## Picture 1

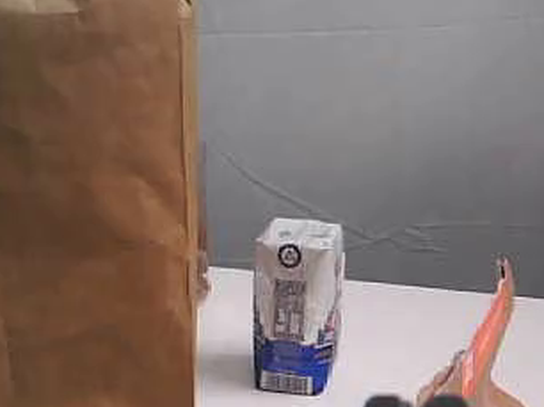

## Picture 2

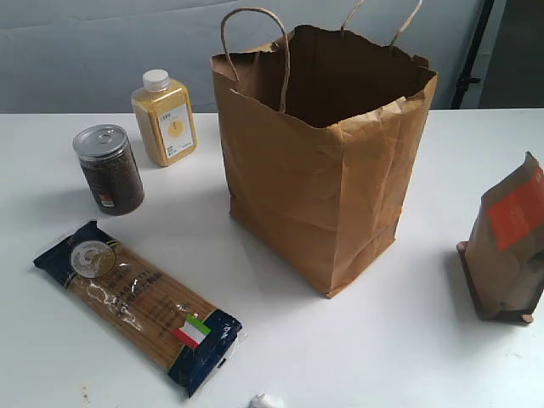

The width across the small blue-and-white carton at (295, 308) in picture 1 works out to 5.1 centimetres.
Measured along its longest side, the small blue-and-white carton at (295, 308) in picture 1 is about 10.8 centimetres.
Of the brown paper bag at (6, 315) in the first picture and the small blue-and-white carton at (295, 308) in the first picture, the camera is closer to the brown paper bag.
